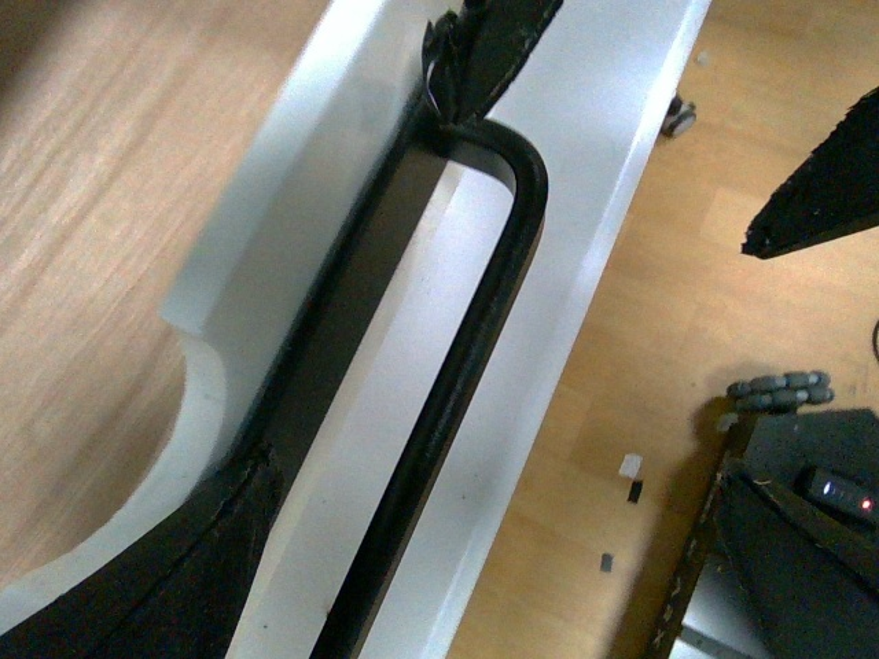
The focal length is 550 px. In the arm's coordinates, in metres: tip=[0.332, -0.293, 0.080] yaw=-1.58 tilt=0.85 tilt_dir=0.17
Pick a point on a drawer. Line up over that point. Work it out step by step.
Drawer: at (604, 153)
Going straight down, the gripper lands at: (521, 488)
Offset right in the image ≈ 0.050 m
Offset up in the image ≈ 0.172 m
Image right, in the arm's axes = (cos(yaw), sin(yaw)) = (cos(-1.58), sin(-1.58)) = (-0.009, -1.000)
Image up, in the arm's axes = (-sin(yaw), cos(yaw)) = (1.000, -0.009)
Move = offset right × image right + offset up × image up = 0.050 × (-0.009, -1.000) + 0.172 × (1.000, -0.009) = (0.172, -0.052) m
Goal = tip + move = (0.332, -0.293) + (0.172, -0.052) = (0.504, -0.345) m
Distance to move = √(0.172² + (-0.052)²) = 0.180 m
Already lined up (within 0.02 m)? 0.180 ≥ 0.02, so no
